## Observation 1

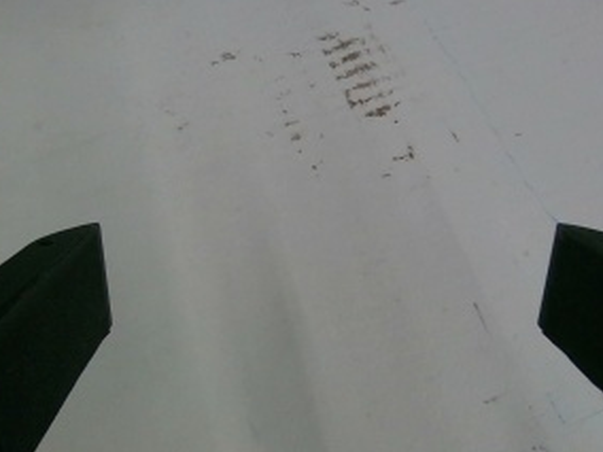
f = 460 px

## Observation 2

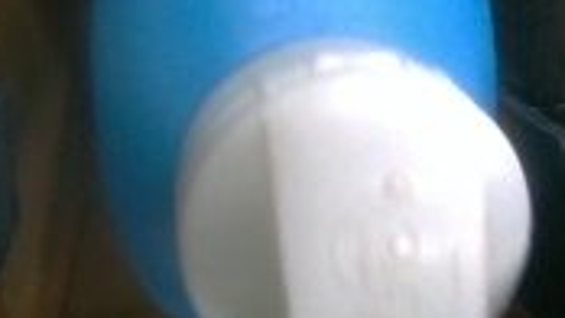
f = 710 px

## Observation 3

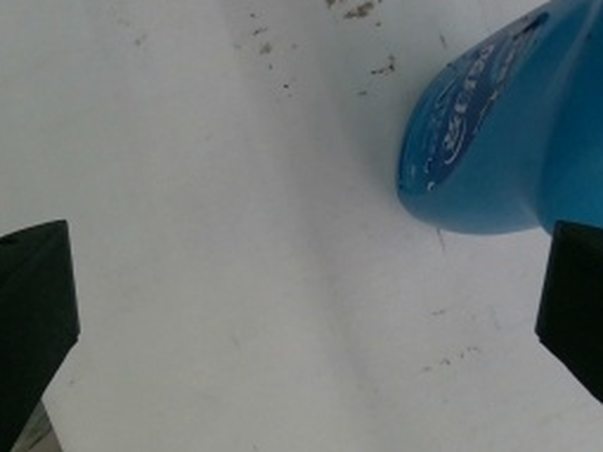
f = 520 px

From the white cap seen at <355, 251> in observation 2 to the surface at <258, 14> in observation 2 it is 1 inch.
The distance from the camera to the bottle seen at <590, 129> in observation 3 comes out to 5 inches.
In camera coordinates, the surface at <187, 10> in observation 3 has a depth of 11 inches.
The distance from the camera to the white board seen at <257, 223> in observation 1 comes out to 10 inches.
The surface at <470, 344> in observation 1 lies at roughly 9 inches from the camera.
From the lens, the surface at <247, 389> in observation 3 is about 11 inches away.
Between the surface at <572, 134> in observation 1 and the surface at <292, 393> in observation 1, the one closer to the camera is the surface at <292, 393> in observation 1.
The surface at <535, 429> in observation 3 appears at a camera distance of 12 inches.
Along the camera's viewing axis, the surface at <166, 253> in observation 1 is 10 inches out.
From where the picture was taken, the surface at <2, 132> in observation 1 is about 10 inches away.
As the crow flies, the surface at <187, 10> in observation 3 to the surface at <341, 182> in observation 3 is 5 inches.
